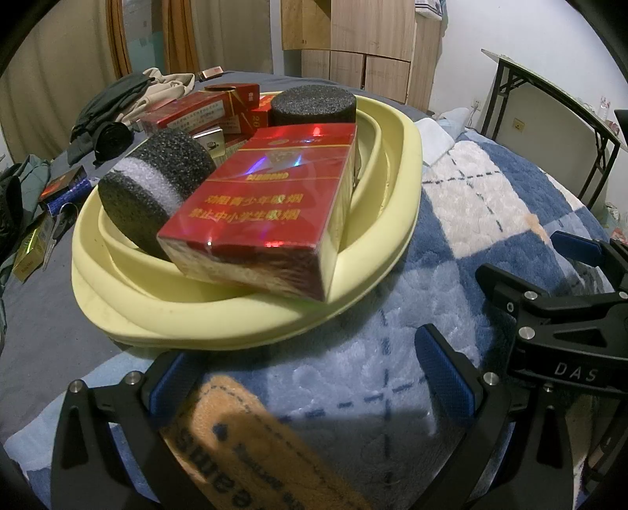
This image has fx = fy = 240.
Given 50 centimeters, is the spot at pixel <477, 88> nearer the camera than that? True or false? False.
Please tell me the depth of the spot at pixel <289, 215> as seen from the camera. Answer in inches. It's roughly 2.4 inches from the lens.
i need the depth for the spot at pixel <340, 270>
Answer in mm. 77 millimeters.
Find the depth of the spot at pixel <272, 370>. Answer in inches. About 3.5 inches from the camera.
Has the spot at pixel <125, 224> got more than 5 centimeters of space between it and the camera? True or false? True.
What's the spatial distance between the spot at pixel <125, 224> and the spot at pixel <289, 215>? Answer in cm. 8.8 centimeters
